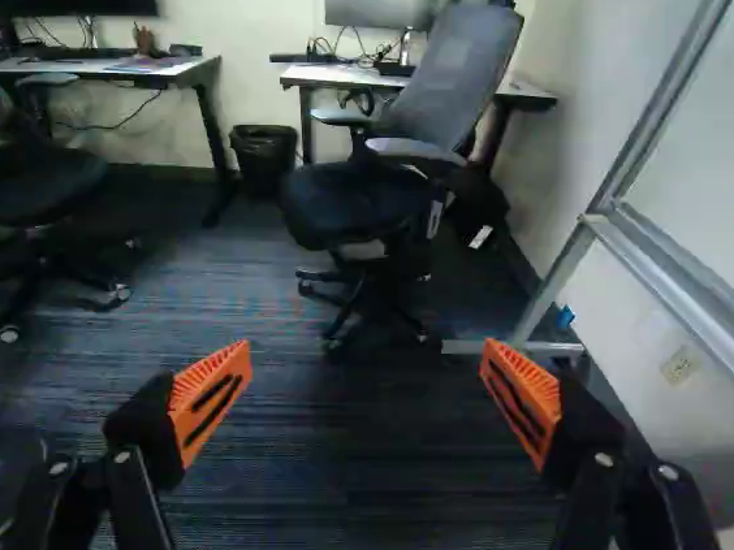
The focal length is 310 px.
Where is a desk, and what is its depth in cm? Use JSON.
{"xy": [310, 76], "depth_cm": 136.4}
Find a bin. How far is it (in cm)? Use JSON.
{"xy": [266, 148], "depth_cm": 179.6}
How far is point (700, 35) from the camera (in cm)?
52.3
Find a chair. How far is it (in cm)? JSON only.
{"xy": [367, 200], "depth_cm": 99.1}
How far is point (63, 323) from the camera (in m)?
1.205
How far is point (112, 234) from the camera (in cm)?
157.7
